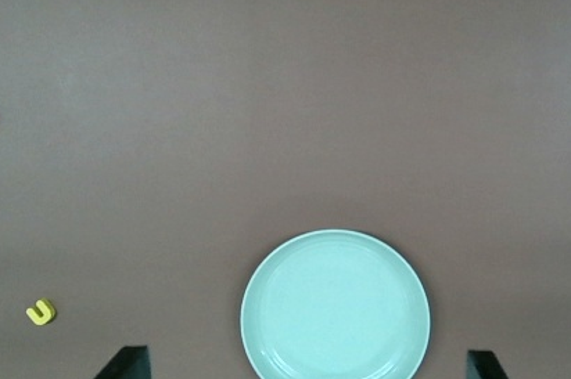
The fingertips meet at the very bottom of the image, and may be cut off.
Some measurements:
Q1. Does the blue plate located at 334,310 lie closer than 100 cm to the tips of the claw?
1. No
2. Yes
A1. 2.

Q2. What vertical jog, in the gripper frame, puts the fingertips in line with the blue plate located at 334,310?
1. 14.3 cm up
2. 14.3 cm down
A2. 2.

